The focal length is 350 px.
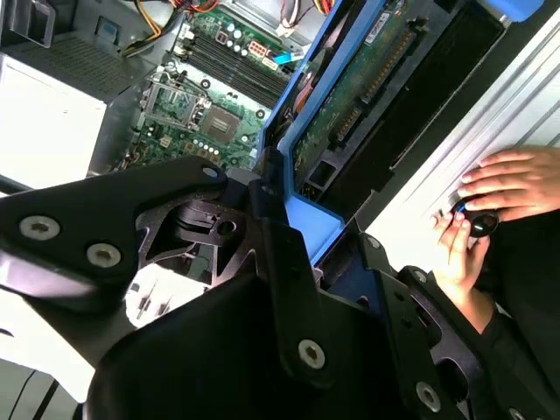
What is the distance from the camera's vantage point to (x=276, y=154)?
0.15 metres

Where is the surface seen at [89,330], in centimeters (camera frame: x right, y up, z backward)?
(-3.6, -2.3, -6.4)

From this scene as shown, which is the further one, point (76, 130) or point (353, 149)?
point (76, 130)

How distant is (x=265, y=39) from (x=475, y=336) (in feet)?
1.22

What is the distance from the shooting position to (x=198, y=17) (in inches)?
14.75

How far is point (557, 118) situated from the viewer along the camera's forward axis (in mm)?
458

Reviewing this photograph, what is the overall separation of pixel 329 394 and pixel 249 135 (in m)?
0.41

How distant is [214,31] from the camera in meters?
0.38

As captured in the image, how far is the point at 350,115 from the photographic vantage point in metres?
0.12

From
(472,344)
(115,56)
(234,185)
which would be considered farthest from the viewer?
(115,56)

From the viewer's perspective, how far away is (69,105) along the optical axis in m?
0.28

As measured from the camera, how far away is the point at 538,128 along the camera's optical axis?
0.47 metres

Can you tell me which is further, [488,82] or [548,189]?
[548,189]

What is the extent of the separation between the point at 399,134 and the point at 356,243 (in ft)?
0.14

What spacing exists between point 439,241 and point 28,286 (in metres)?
0.54

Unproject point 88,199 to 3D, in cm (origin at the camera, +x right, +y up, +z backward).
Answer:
(-4.2, 0.2, -7.7)

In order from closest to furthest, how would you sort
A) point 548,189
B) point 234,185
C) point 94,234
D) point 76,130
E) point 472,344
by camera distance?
point 94,234 < point 472,344 < point 234,185 < point 76,130 < point 548,189

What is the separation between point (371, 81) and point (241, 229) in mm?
67

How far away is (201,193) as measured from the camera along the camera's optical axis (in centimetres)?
10.1

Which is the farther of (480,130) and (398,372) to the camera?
(480,130)

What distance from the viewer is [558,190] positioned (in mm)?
462

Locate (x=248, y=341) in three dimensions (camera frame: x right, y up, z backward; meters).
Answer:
(-0.006, -0.027, -0.070)

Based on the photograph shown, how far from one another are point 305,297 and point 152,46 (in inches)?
16.28
